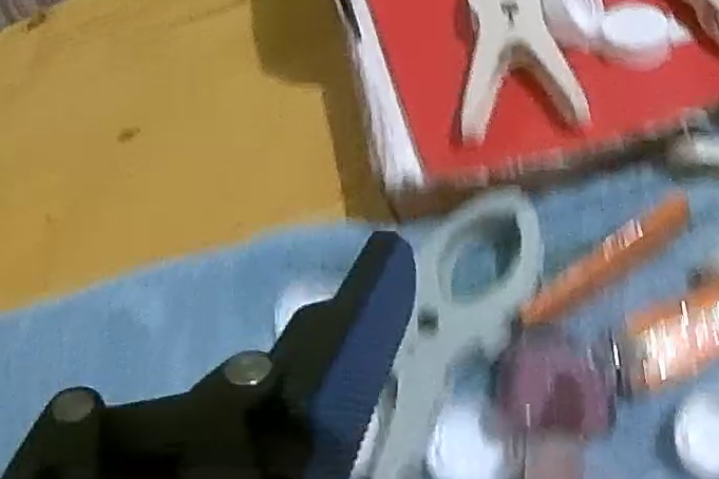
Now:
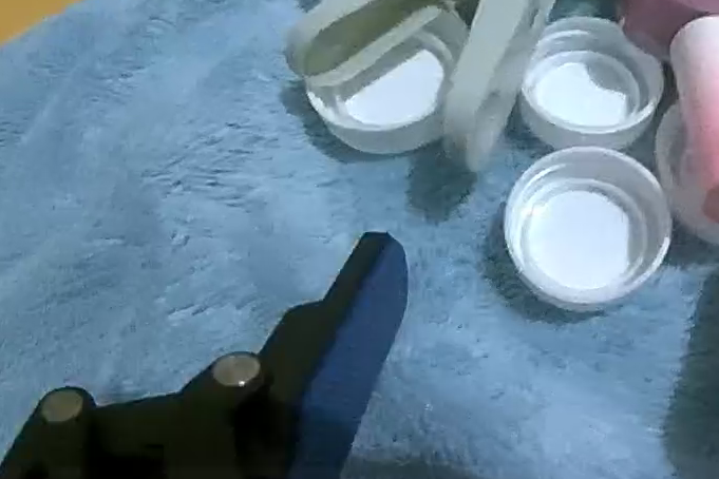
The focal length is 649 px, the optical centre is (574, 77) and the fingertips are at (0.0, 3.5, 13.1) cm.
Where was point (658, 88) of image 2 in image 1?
[516, 466]
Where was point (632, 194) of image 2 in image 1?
out of view
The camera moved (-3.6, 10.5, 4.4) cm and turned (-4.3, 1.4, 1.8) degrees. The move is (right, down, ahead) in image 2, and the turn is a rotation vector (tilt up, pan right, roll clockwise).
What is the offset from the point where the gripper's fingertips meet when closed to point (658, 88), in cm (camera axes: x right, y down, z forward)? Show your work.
In image 1: (516, 466)
Lens distortion: too large to triangulate
Depth by eye ≈ 14.0 cm
Right of the camera = (x - centre x) × depth / focal length = (658 - 574) × 14.0 / 649 = 1.8 cm
Down from the camera = (y - centre y) × depth / focal length = (88 - 77) × 14.0 / 649 = 0.2 cm
Offset = (right, down, depth) - fingertips = (1.8, 0.2, 14.0) - (0.0, 3.5, 13.1) = (1.8, -3.3, 0.9) cm
Is that point where the fingertips would close? no
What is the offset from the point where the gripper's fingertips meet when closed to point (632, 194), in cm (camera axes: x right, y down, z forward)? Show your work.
In image 1: out of view, so can't triangulate
Depth by eye ≈ 12.7 cm
Right of the camera = (x - centre x) × depth / focal length = (632 - 574) × 12.7 / 649 = 1.1 cm
Down from the camera = (y - centre y) × depth / focal length = (194 - 77) × 12.7 / 649 = 2.3 cm
Offset = (right, down, depth) - fingertips = (1.1, 2.3, 12.7) - (0.0, 3.5, 13.1) = (1.1, -1.2, -0.4) cm
Is that point where the fingertips would close? maybe
